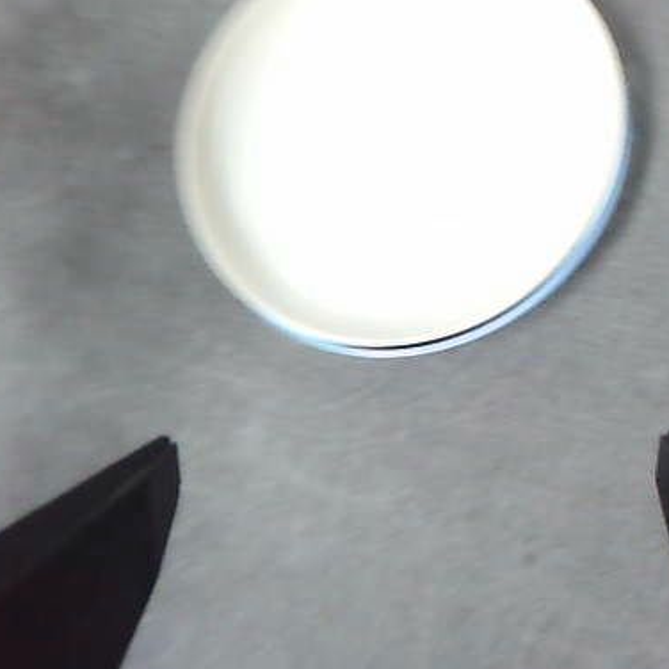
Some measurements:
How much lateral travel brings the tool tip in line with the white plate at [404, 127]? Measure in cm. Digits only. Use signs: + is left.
+0.7

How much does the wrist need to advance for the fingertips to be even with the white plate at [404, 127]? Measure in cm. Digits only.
28.6

